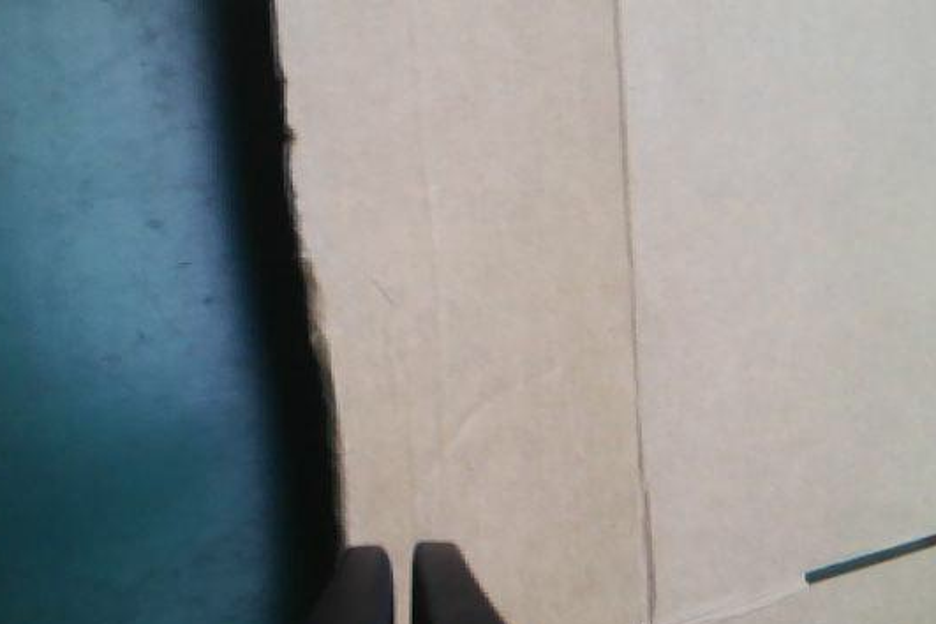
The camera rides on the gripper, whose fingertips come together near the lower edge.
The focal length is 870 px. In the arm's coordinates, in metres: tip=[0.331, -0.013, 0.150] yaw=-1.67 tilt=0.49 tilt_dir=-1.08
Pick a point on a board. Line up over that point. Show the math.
Board: at (510, 267)
Spot straight below the gripper: (251, 491)
Gap right in the image ≈ 0.068 m
Gap up in the image ≈ 0.049 m
Image right, in the arm's axes = (cos(yaw), sin(yaw)) = (cos(-1.67), sin(-1.67)) = (-0.099, -0.995)
Image up, in the arm's axes = (-sin(yaw), cos(yaw)) = (0.995, -0.099)
Move = gap right * image right + gap up * image up = 0.068 * (-0.099, -0.995) + 0.049 * (0.995, -0.099) = (0.042, -0.073) m
New position = tip + move = (0.331, -0.013) + (0.042, -0.073) = (0.373, -0.086) m
Length of the move = sqrt(0.042^2 + (-0.073)^2) = 0.084 m
Lined up before the move (within 0.02 m)? 0.084 >= 0.02, so no
